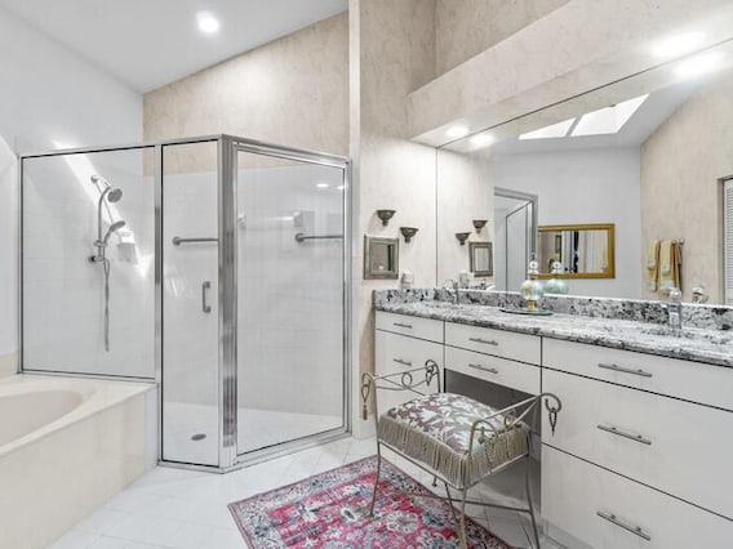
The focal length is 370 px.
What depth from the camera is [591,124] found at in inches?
81.3

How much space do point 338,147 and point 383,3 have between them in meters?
1.03

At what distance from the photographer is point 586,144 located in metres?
2.09

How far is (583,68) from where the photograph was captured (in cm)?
175

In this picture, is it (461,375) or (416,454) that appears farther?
(461,375)

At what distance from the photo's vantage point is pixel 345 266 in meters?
2.63

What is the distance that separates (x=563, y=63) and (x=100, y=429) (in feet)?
9.28

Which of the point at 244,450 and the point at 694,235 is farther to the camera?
the point at 244,450

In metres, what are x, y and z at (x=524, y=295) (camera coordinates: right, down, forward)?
(0.89, 0.12, 2.15)

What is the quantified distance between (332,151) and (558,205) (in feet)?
5.70

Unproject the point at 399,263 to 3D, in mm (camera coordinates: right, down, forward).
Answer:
(232, -79, 2696)

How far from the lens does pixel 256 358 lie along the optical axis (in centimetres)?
244

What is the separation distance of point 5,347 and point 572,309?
335 centimetres

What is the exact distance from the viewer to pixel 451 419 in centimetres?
152

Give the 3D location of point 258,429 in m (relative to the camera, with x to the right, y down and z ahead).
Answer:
(-0.68, 0.97, 2.32)

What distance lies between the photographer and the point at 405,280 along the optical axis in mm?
2690

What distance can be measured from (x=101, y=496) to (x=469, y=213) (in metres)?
2.70

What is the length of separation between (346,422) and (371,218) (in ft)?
4.68

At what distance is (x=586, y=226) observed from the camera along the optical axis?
2.09m

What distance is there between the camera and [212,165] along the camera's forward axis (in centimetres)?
223

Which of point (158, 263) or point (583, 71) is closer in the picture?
point (583, 71)
